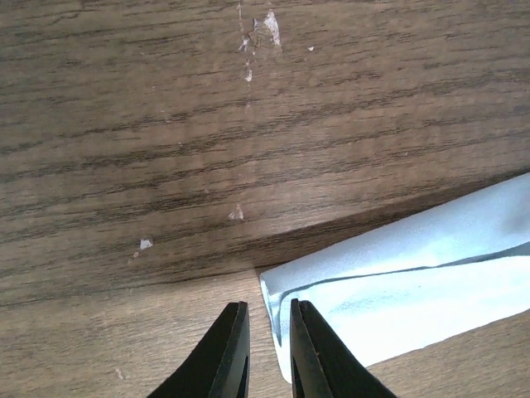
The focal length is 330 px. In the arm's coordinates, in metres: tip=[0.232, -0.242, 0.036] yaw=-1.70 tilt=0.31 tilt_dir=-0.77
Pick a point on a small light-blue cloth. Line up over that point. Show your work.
Small light-blue cloth: at (440, 273)
Going straight down, the gripper lands at: (256, 280)
Offset right in the picture ≈ 0.077 m
Offset up in the picture ≈ -0.003 m
Picture right, in the arm's axes = (cos(yaw), sin(yaw)) = (cos(-1.70), sin(-1.70)) = (-0.129, -0.992)
Picture up, in the arm's axes = (-sin(yaw), cos(yaw)) = (0.992, -0.129)
Move = offset right * picture right + offset up * picture up = 0.077 * (-0.129, -0.992) + (-0.003) * (0.992, -0.129) = (-0.013, -0.076) m
Goal = tip + move = (0.232, -0.242) + (-0.013, -0.076) = (0.219, -0.318) m
Length of the move = sqrt((-0.013)^2 + (-0.076)^2) = 0.077 m
Lined up already (within 0.02 m)? 0.077 >= 0.02, so no
